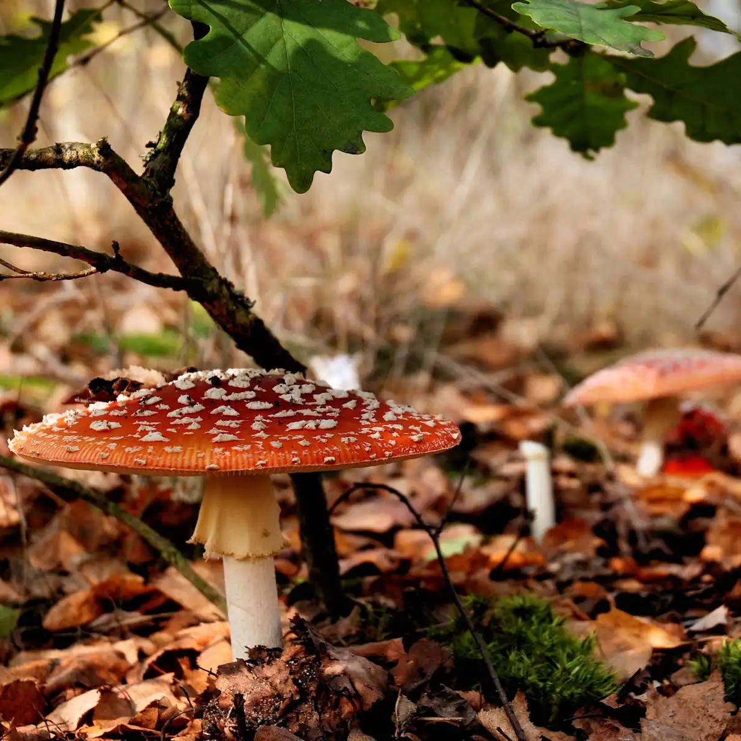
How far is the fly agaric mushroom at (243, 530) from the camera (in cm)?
48.0
